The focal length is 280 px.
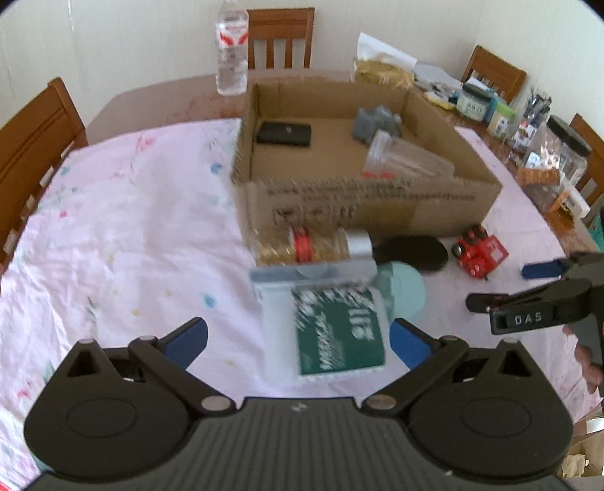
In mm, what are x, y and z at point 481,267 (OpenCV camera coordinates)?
(176, 13, 231)

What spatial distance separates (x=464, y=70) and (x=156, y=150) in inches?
66.17

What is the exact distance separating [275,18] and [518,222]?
3.835 ft

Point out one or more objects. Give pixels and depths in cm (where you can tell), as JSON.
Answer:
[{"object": "large clear jar", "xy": [558, 166]}, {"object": "black case", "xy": [284, 133], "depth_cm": 33.5}, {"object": "green label", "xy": [332, 325], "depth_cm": 17.0}, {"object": "gold can", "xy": [302, 244], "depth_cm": 20.3}, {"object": "small red-knobbed toy", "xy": [377, 175]}, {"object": "water bottle", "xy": [231, 49]}]

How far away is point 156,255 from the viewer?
0.785 ft

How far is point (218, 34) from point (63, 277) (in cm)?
45.1

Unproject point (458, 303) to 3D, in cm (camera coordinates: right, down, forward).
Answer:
(14.6, 4.6, 22.7)

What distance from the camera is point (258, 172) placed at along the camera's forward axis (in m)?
0.297

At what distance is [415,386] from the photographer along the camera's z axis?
0.065 metres

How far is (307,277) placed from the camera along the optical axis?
18.0 centimetres

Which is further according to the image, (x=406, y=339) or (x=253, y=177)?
(x=253, y=177)

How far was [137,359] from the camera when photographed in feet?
0.252

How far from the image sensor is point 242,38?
38.4 centimetres

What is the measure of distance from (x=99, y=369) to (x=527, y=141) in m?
0.687

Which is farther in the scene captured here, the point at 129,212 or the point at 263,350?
the point at 129,212

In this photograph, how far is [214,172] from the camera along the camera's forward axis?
31.6 cm

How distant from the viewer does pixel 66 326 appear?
0.602 ft

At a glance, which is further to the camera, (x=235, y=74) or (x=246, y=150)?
(x=235, y=74)
